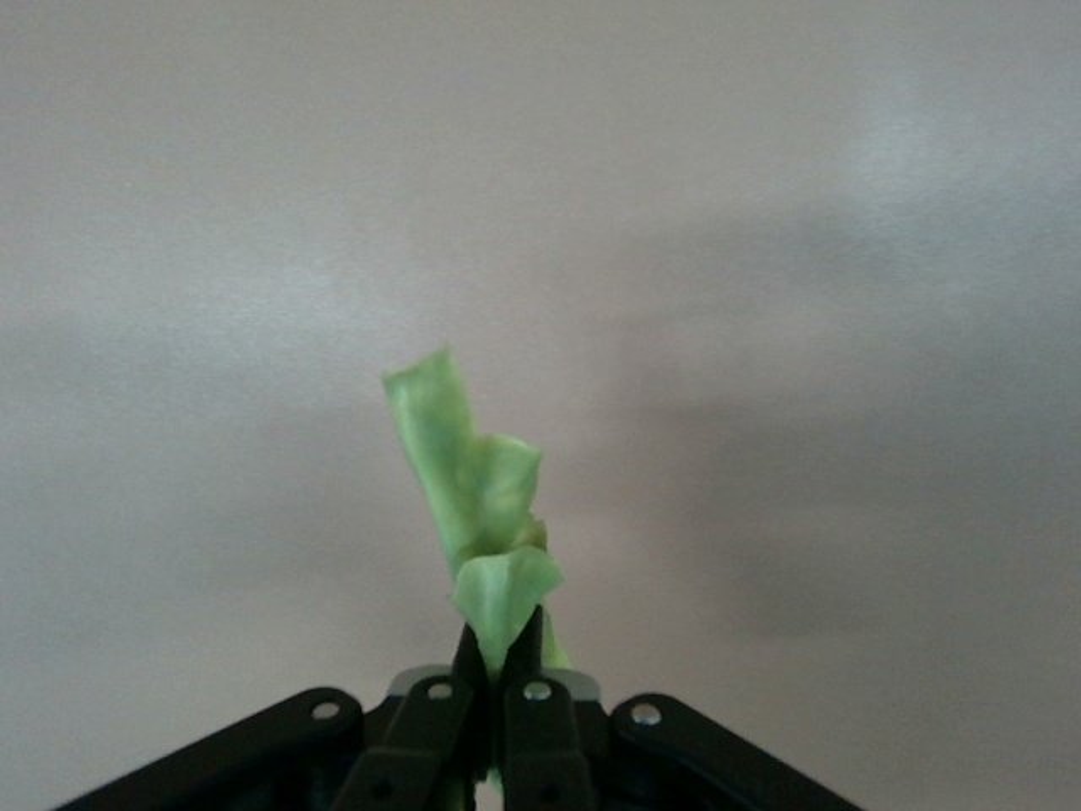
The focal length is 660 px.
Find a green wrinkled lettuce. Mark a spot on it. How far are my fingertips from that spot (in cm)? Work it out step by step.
Where the fingertips would meet: at (504, 660), depth ≈ 16.4 cm
Green wrinkled lettuce: at (478, 480), depth ≈ 14.4 cm
Forward = object depth - fingertip depth = 14.4 - 16.4 = -2.0 cm
Right of the fingertips ≈ -0.4 cm
Down from the fingertips ≈ -4.7 cm
Total distance = √(forward² + right² + down²) = √((-2.0)² + (-0.4)² + (-4.7)²) = 5.1 cm
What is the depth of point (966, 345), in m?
0.268
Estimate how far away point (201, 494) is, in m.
0.295
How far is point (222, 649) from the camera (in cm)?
31.1
